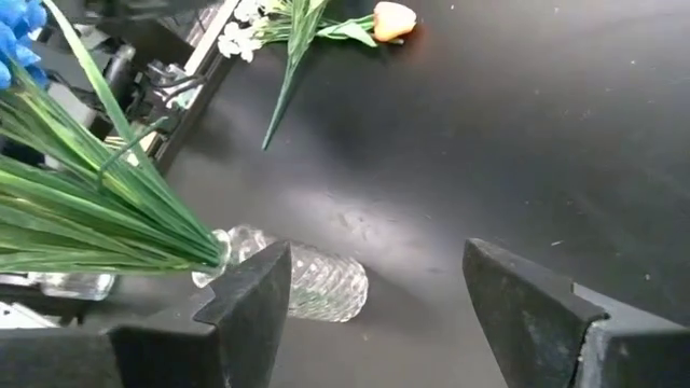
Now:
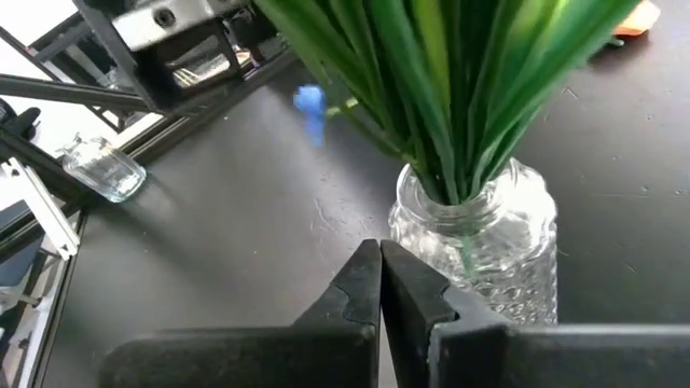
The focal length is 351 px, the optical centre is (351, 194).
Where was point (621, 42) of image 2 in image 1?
[400, 41]
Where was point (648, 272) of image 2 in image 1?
[438, 217]
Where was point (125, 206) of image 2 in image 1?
[111, 299]
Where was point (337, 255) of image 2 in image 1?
hidden
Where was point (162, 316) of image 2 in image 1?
hidden
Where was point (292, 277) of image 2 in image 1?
hidden
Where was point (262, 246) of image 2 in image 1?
hidden
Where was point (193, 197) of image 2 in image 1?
hidden
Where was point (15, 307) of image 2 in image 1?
out of view
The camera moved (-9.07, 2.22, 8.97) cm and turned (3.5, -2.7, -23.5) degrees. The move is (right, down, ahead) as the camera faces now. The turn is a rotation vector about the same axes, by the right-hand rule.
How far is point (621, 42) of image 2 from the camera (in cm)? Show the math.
Match in image 1: (400, 41)
Lens distortion: small
Corrected for the turn = (400, 41) rotated by (-3.5, 2.7, 23.5) degrees = (468, 99)
Disparity in x = 468 − 621 = -153 px
Pixels from centre = 468 − 351 = 117 px
Depth = (focal length × move right − pixels from centre × move ahead) ÷ disparity = (351 × (-9.07) − 117 × 8.97) ÷ (-153) = (-3183.57 − 1049.49) ÷ (-153) = -4233.06 ÷ (-153) = 27.7 cm
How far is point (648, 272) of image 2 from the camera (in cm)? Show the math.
Match in image 1: (438, 217)
Lens distortion: small
Corrected for the turn = (438, 217) rotated by (-3.5, 2.7, 23.5) degrees = (435, 275)
Disparity in x = 435 − 648 = -213 px
Pixels from centre = 435 − 351 = 84 px
Depth = (focal length × move right − pixels from centre × move ahead) ÷ disparity = (351 × (-9.07) − 84 × 8.97) ÷ (-213) = (-3183.57 − 753.48) ÷ (-213) = -3937.05 ÷ (-213) = 18.5 cm
